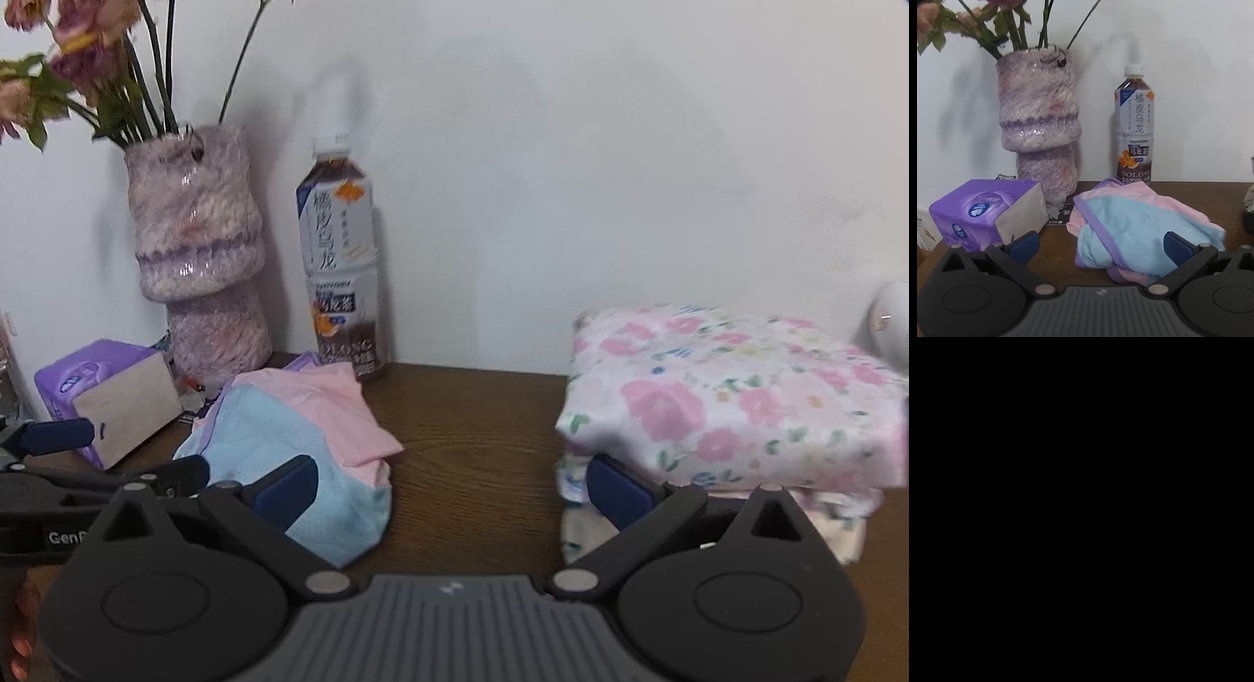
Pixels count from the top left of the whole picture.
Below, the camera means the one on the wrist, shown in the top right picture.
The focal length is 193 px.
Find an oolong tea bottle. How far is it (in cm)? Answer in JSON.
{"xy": [1135, 124], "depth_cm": 27.6}
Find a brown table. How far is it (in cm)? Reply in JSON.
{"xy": [1056, 262], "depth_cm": 20.0}
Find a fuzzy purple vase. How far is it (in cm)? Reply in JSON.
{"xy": [1040, 124], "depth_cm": 24.1}
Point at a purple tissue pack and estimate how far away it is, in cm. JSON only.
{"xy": [985, 212], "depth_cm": 16.3}
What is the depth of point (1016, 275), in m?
0.066
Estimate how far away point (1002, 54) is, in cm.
21.0
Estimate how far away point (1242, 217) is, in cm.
24.7
